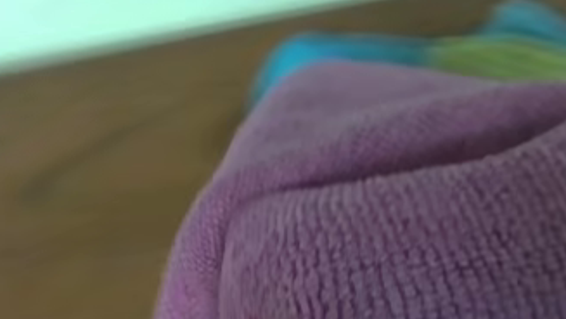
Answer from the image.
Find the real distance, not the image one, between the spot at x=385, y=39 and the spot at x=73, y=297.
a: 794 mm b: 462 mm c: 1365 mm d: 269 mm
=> d
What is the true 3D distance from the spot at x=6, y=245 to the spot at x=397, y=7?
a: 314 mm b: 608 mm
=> a
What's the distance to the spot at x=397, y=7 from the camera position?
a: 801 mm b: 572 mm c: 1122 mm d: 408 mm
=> d
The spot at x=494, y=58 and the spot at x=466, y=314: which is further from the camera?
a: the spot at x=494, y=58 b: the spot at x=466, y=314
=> a
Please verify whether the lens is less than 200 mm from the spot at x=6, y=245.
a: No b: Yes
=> a
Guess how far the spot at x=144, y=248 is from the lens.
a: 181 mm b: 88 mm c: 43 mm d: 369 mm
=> d
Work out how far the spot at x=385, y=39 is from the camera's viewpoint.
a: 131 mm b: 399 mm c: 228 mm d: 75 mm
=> b
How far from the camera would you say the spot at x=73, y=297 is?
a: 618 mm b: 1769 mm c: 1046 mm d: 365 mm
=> d
